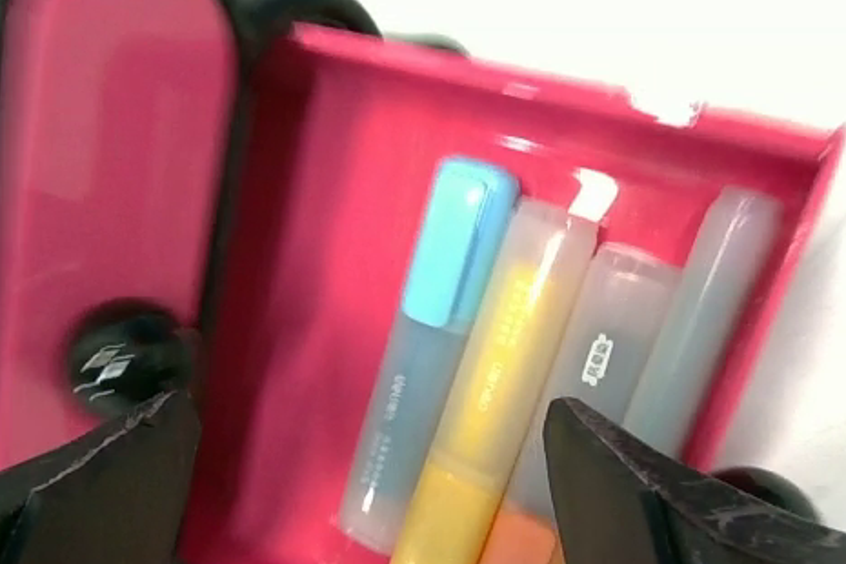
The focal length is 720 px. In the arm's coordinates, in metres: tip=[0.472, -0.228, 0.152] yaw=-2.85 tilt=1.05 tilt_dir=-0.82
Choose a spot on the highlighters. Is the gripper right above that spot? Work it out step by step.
Highlighters: pixel (508, 382)
Spot straight below the gripper: (485, 398)
Gap right in the image ~ 0.007 m
Gap up in the image ~ 0.004 m
Image right, in the arm's axes = (cos(yaw), sin(yaw)) = (cos(-2.85), sin(-2.85)) = (-0.958, -0.287)
Image up, in the arm's axes = (-sin(yaw), cos(yaw)) = (0.287, -0.958)
Move = gap right * image right + gap up * image up = 0.007 * (-0.958, -0.287) + 0.004 * (0.287, -0.958) = (-0.006, -0.006) m
New position = tip + move = (0.472, -0.228) + (-0.006, -0.006) = (0.466, -0.234) m
Length of the move = sqrt((-0.006)**2 + (-0.006)**2) = 0.008 m
Lined up (within 0.02 m)? 0.008 < 0.02, so yes
